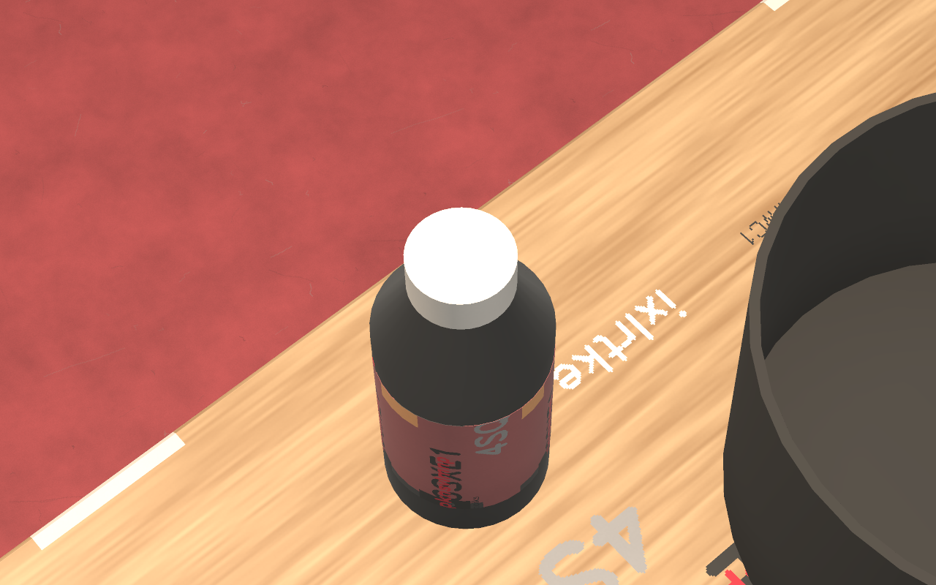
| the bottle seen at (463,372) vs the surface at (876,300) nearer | The bottle seen at (463,372). |
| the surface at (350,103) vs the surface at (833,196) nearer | The surface at (833,196). |
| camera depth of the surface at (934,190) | 0.60 metres. |
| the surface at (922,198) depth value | 0.60 metres. |
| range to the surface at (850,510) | 0.59 metres. |
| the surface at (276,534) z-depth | 0.59 metres. |
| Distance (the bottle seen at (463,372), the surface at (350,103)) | 1.11 metres. |
